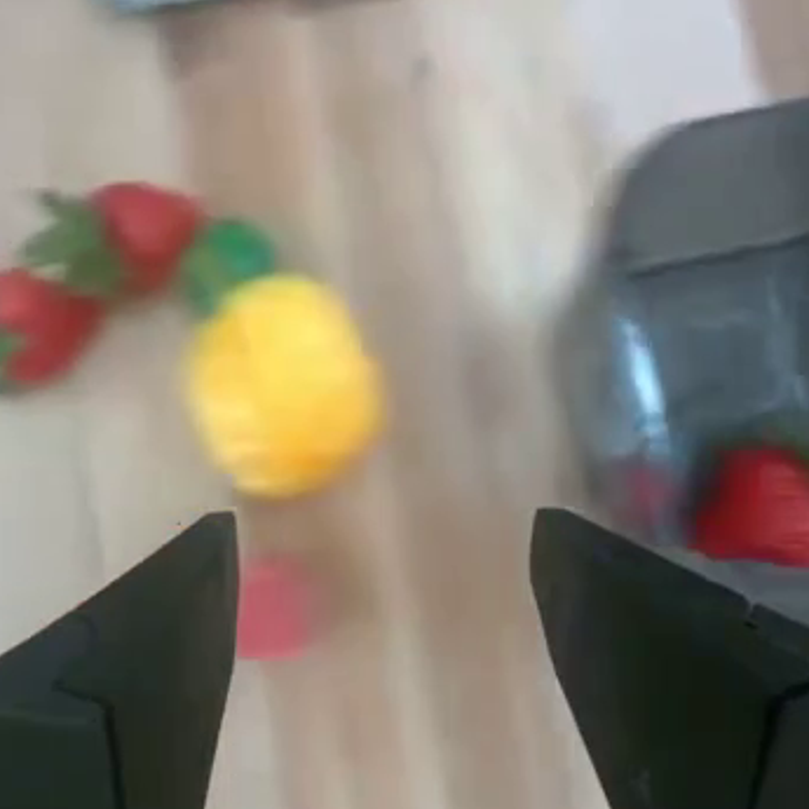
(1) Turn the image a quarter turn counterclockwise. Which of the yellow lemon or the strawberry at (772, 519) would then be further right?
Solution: the strawberry
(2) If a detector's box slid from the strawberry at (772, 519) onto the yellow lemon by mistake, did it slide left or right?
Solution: left
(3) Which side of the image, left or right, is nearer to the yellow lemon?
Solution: left
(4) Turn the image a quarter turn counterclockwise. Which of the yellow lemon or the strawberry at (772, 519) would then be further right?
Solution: the strawberry
